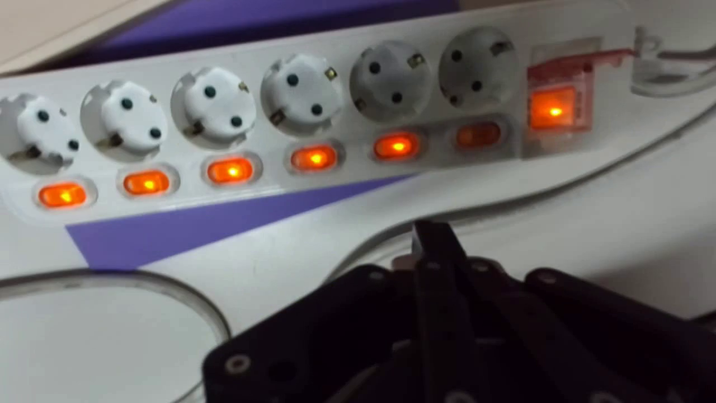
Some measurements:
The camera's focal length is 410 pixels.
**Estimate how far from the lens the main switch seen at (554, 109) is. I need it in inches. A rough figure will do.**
Roughly 8 inches

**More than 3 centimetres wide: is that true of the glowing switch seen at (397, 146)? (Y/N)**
N

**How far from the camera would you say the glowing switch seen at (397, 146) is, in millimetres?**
Roughly 205 millimetres

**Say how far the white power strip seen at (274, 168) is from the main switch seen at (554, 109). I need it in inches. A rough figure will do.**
Roughly 6 inches

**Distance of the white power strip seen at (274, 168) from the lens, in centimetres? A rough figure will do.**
Roughly 21 centimetres

